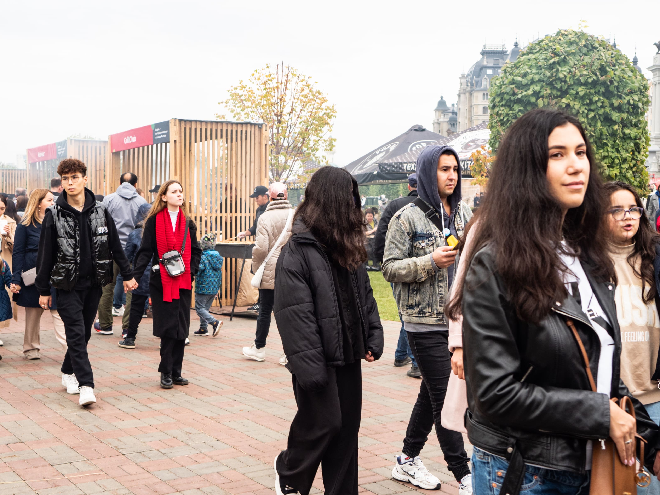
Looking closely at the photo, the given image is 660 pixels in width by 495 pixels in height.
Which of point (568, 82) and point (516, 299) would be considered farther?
point (568, 82)

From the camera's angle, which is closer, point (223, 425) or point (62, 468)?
point (62, 468)

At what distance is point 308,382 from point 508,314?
2.39m

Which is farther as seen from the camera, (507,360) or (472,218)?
(472,218)

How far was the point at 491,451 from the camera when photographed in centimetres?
228

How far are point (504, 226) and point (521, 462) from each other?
623 millimetres

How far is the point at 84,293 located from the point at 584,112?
2127 centimetres

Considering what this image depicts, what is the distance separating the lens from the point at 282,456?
4942 mm

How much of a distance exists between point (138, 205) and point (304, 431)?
8512 mm

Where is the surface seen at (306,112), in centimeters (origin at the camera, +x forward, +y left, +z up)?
(3503, 95, 554)

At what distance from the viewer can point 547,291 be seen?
7.16 feet

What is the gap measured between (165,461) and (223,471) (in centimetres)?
49

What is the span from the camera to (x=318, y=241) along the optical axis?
4743mm

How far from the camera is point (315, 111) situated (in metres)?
35.0

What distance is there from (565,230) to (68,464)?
176 inches

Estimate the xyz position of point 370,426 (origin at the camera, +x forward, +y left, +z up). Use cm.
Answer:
(699, -33, -147)

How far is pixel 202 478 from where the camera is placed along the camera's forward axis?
559cm

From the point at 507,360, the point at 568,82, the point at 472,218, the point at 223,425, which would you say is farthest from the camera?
the point at 568,82

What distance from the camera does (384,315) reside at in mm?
14851

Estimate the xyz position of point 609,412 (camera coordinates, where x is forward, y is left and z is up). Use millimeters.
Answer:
(2124, -696, -411)

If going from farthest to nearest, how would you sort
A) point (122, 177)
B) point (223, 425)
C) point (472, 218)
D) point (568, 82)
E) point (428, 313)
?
point (568, 82) → point (122, 177) → point (223, 425) → point (428, 313) → point (472, 218)

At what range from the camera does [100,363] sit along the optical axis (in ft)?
31.7

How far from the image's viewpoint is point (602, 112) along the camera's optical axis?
26069 mm
